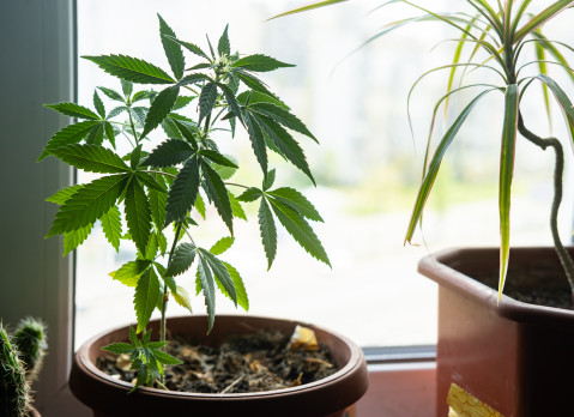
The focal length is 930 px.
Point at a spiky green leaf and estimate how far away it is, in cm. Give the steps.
Location: (89, 204)
Edge pixels: (47, 235), (128, 175)
Size in pixels = √((128 - 47)² + (235 - 175)²) = 101 px
True size ≈ 5.9 cm
Depth = focal length × true size / size in pixels = 930 × 5.9 / 101 = 54.3 cm
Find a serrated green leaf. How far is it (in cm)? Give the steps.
Location: (131, 68)
Edge pixels: (82, 56), (174, 80)
Size in pixels = √((174 - 82)² + (80 - 56)²) = 95 px
True size ≈ 5.7 cm
Depth = focal length × true size / size in pixels = 930 × 5.7 / 95 = 55.8 cm
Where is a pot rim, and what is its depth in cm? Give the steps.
Location: (290, 391)
Edge pixels: (79, 364), (362, 362)
Size in pixels = √((362 - 79)² + (364 - 362)²) = 283 px
True size ≈ 19.4 cm
Depth = focal length × true size / size in pixels = 930 × 19.4 / 283 = 63.8 cm
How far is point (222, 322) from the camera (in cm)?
74.2
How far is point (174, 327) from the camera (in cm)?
73.2
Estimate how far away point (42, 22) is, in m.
0.706
